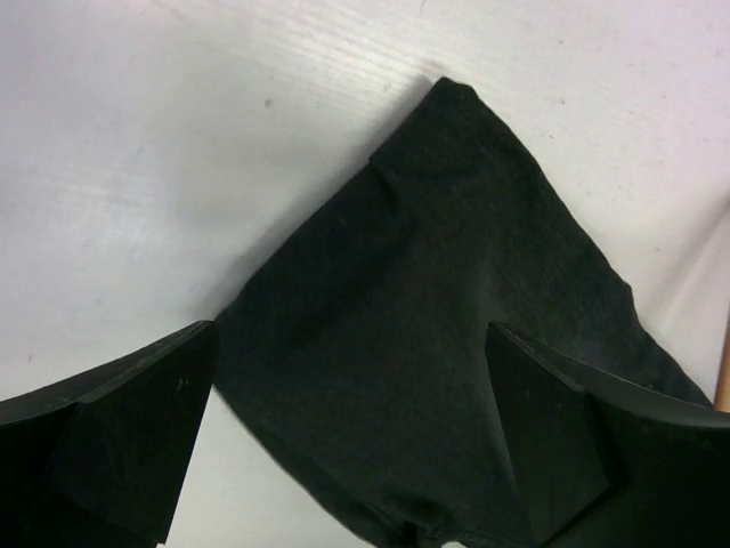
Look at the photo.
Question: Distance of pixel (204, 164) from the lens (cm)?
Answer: 19.0

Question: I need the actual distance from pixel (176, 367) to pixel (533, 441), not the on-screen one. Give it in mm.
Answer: 92

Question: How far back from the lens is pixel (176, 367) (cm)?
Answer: 11.6

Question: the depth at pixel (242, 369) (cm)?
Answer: 20.7

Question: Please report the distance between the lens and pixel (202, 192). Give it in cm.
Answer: 19.4

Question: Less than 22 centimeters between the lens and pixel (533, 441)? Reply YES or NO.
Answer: YES.

